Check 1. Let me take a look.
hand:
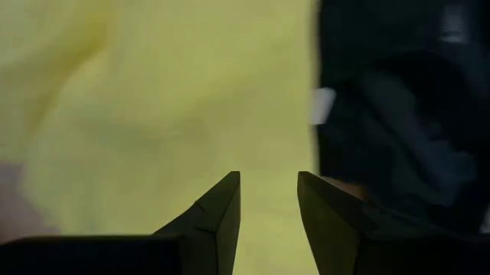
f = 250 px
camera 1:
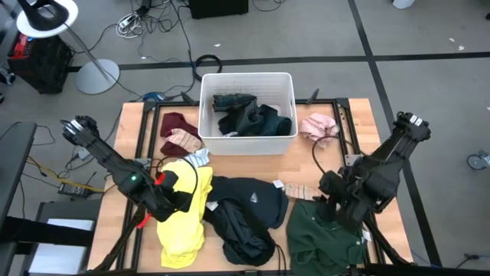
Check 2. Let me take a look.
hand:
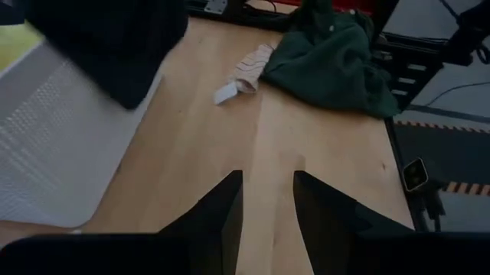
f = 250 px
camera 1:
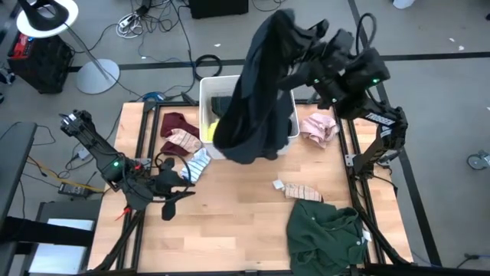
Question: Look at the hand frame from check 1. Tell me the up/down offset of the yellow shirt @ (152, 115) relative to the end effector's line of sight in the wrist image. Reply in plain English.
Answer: Just 0.6 cm up.

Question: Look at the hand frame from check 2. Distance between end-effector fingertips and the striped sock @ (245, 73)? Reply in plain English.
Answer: Approximately 42.6 cm.

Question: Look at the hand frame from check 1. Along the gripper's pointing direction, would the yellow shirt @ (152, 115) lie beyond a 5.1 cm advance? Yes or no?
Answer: yes

